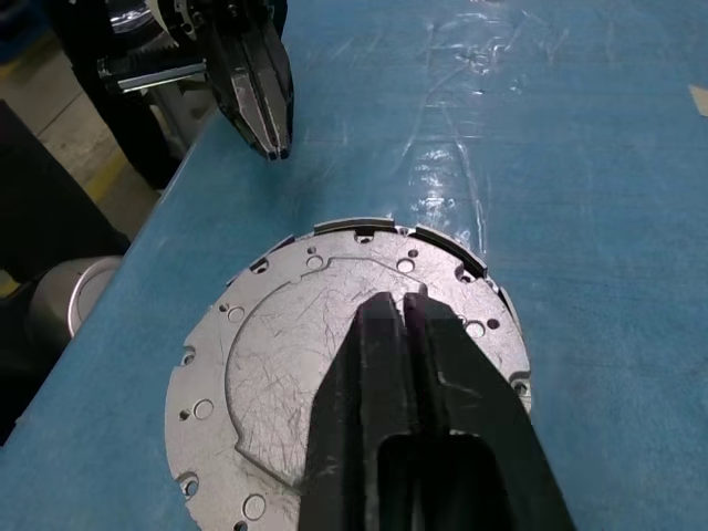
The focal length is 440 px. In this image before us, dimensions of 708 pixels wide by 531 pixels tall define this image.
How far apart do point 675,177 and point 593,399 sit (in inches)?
4.70

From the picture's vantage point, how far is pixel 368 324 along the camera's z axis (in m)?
0.085

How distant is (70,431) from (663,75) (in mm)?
332

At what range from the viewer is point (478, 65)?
26.5 centimetres

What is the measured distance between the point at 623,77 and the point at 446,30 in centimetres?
11.7

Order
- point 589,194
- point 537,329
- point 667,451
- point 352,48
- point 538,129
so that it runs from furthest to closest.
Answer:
point 352,48
point 538,129
point 589,194
point 537,329
point 667,451

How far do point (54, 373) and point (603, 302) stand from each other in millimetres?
209

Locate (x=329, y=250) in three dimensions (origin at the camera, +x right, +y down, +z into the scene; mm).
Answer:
(-6, -6, 129)

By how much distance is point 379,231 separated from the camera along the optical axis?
13.4 centimetres

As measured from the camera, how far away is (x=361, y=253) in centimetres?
12.7

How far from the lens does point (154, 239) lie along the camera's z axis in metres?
0.207

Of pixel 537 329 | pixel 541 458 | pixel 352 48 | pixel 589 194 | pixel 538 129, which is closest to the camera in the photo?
pixel 541 458

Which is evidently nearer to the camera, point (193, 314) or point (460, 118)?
point (193, 314)

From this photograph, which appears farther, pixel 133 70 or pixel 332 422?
pixel 133 70

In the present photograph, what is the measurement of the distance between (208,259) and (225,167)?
2.49 inches

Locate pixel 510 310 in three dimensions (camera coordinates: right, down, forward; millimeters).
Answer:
(44, 11, 119)

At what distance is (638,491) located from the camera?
121 millimetres

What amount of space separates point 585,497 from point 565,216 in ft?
0.360

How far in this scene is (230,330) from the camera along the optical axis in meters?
0.117

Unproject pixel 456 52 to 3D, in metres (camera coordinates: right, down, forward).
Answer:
(0.069, -0.141, 0.278)

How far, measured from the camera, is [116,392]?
16.1 centimetres

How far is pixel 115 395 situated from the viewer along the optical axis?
160mm

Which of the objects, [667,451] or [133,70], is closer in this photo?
[667,451]
